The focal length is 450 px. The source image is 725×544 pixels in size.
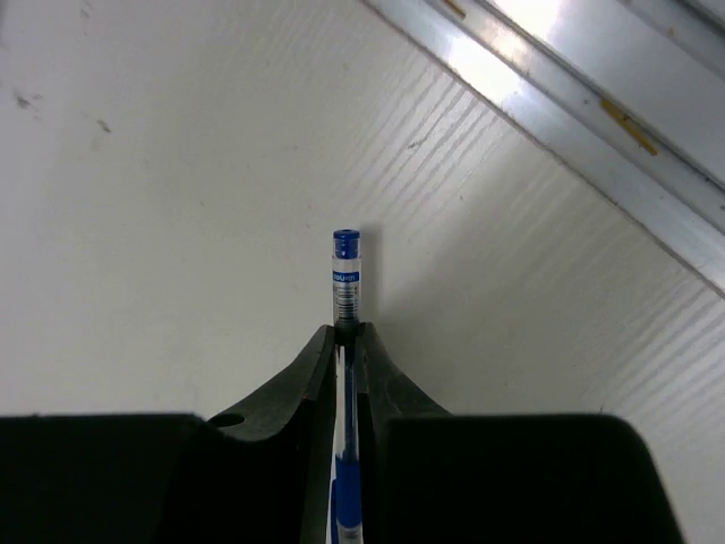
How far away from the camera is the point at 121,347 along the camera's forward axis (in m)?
0.210

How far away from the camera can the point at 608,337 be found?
0.451 feet

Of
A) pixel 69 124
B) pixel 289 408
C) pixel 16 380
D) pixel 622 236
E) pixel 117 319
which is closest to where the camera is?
pixel 289 408

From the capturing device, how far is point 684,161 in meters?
0.130

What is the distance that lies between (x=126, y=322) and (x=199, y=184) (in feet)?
0.264

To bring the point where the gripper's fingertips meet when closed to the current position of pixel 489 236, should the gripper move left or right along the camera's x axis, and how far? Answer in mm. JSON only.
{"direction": "right", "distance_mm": 45}

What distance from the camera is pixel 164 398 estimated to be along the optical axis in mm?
209

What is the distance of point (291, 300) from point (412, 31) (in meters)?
0.102

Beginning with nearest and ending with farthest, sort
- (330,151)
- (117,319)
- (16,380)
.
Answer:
(330,151), (117,319), (16,380)

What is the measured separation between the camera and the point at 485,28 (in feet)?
0.448

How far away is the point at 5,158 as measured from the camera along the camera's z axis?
0.202 m

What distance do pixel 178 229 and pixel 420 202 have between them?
3.93 inches

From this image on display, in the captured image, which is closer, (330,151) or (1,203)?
(330,151)

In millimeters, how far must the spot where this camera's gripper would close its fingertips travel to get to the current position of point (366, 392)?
61

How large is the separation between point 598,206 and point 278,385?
0.103 meters

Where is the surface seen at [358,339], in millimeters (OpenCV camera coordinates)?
(-2, 19, 130)

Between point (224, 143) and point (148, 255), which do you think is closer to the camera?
point (224, 143)

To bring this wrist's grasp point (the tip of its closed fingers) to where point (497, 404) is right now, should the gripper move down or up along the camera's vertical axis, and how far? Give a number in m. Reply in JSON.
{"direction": "down", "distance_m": 0.026}

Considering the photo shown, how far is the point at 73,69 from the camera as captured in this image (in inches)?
6.92

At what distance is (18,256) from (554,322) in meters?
0.244

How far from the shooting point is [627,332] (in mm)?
135

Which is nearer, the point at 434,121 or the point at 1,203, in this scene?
the point at 434,121

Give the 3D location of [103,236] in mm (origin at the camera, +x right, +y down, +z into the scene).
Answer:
(-114, -17, 195)

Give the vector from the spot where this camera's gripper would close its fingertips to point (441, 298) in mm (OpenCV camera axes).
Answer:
(31, -11, 3)

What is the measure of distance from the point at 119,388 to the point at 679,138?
0.249 m

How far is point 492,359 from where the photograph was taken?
0.152 meters

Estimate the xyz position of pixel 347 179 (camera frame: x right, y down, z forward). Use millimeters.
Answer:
(-6, -32, 151)
